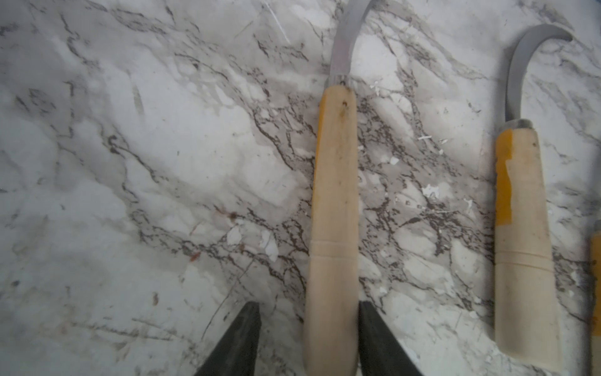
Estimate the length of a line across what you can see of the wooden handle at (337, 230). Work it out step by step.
Actual span ≈ 2.1 cm
Opposite edges: (311, 230), (357, 230)
Apparent span = 357 − 311 = 46 px
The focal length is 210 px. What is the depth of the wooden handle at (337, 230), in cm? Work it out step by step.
Depth = focal length × actual span / apparent span = 210 × 2.1 / 46 = 9.6 cm
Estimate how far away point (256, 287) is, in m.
0.103
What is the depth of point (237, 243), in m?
0.105
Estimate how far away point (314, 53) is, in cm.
13.9
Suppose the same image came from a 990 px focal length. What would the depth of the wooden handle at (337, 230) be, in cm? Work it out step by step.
Depth = focal length × actual span / apparent span = 990 × 2.1 / 46 = 45.2 cm
